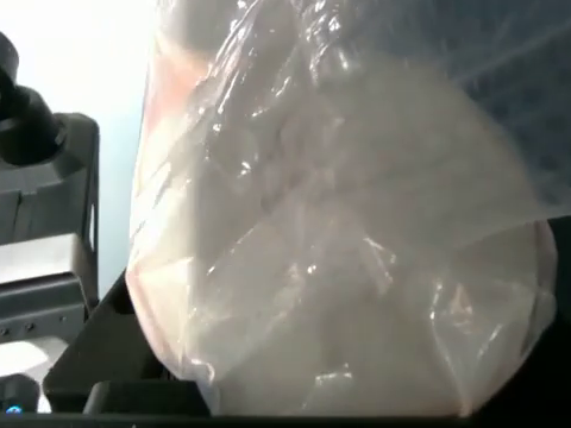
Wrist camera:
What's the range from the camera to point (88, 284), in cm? ~41 cm
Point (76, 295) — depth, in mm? ~388 mm
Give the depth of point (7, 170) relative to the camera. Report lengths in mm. ~451 mm
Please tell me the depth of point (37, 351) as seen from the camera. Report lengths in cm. ~36 cm
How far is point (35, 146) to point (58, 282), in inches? ~7 in
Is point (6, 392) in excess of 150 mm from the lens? Yes
